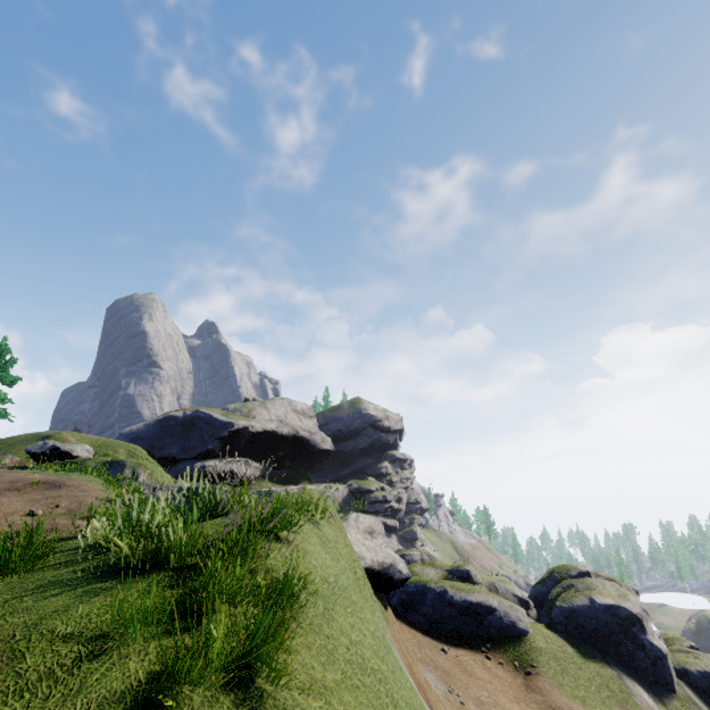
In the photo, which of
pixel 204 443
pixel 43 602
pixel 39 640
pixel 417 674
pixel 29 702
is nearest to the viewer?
pixel 29 702

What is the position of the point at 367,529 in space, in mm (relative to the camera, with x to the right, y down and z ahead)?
(478, 6127, 14454)

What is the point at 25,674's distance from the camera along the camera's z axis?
12.2 feet

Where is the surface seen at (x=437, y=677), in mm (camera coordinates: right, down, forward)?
(3164, 12314, 15592)

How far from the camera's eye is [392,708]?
6.13m

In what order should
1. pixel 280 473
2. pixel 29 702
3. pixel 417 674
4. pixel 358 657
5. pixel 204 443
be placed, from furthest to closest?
pixel 280 473 → pixel 204 443 → pixel 417 674 → pixel 358 657 → pixel 29 702

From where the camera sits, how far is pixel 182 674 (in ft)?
12.8

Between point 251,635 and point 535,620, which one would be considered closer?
point 251,635

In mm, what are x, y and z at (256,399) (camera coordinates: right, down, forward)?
(-14587, 7290, 64544)

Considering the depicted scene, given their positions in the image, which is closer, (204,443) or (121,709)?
(121,709)

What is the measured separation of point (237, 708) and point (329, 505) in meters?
8.86

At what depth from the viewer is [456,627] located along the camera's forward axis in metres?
19.3

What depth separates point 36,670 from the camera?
3782mm

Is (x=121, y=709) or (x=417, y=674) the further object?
(x=417, y=674)

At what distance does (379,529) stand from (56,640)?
39.0 feet

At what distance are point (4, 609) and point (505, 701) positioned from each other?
17.8m

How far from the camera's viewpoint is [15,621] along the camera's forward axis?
442cm

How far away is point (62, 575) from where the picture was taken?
566 centimetres

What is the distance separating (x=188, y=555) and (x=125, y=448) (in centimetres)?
4485

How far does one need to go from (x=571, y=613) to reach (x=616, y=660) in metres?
2.77

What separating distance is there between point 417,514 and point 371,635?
246 ft

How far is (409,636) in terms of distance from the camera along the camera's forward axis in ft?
59.3

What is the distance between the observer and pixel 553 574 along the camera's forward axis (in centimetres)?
2387
